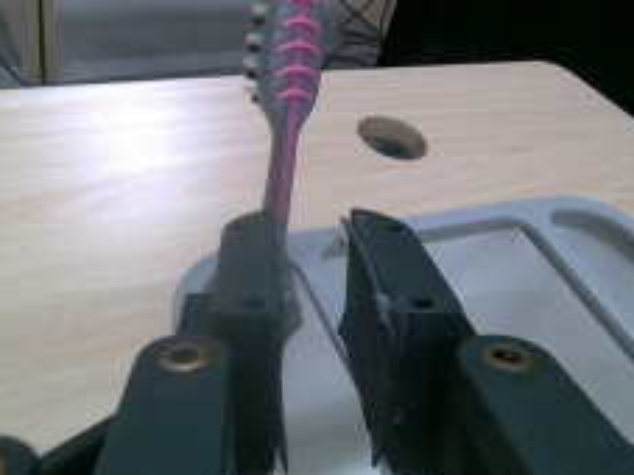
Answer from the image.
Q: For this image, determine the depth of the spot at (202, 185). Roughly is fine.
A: 0.33 metres.
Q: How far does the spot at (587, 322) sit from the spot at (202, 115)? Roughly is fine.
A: 0.27 metres.
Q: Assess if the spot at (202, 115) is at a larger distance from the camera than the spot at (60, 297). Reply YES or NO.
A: YES.
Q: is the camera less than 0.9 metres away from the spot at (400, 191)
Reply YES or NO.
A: YES.
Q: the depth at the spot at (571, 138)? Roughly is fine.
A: 0.48 metres.
